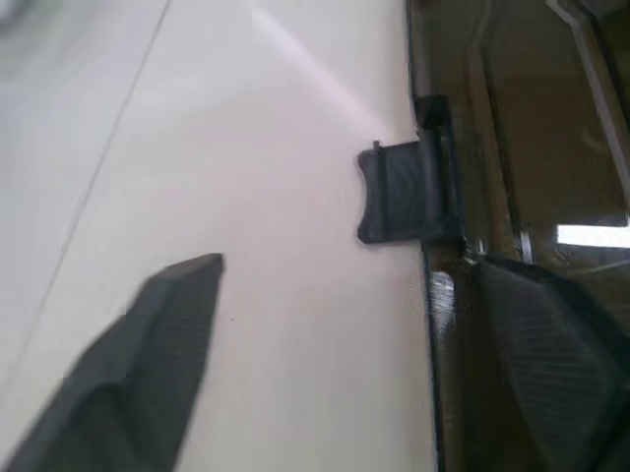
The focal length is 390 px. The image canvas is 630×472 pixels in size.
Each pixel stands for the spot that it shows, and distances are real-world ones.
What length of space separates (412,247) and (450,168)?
27mm

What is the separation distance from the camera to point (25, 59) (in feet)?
0.776

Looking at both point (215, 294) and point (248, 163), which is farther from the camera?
point (248, 163)

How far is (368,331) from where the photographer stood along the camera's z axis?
11.0 cm

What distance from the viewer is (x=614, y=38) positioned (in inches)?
4.37

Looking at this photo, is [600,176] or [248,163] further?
[248,163]

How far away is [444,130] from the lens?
121 millimetres

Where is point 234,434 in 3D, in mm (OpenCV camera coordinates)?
(-22, 55, 107)

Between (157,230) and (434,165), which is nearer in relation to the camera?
(434,165)

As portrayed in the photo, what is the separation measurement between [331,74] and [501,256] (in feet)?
0.312

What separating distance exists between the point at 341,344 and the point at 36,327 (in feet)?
0.409

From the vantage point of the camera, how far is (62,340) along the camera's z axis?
0.145 m

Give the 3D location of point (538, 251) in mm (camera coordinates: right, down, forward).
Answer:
(60, 4, 103)

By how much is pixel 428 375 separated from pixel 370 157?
68mm

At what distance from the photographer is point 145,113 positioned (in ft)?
0.596

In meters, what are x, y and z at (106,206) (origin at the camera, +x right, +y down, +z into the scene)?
(-0.090, -0.013, 0.166)

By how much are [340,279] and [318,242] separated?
1.5 centimetres

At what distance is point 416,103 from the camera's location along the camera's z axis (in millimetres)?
129

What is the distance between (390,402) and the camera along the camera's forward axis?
0.100 meters

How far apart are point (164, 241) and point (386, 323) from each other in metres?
0.089

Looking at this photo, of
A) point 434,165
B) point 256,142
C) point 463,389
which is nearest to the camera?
point 463,389

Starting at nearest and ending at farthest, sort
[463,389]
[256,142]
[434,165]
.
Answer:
1. [463,389]
2. [434,165]
3. [256,142]

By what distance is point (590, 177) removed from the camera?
0.103m
